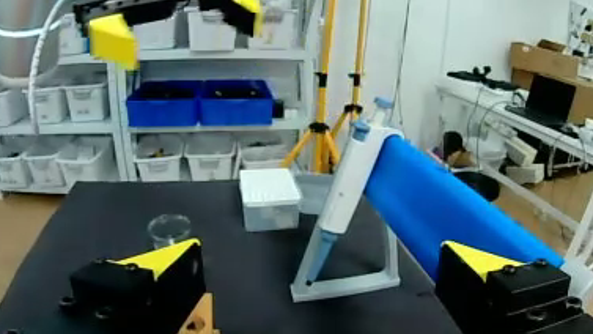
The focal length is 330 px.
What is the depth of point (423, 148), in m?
2.969
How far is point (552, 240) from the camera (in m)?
1.741
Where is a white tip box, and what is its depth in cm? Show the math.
Position in the image: (272, 197)
Edges: (242, 201), (300, 196)
Span in the image = sqrt((300 - 242)^2 + (201 - 196)^2) = 58 px
Real span ≈ 10.4 cm
Depth = focal length * real span / span in the image = 330 * 10.4 / 58 = 59.2 cm
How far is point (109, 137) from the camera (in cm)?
191.3
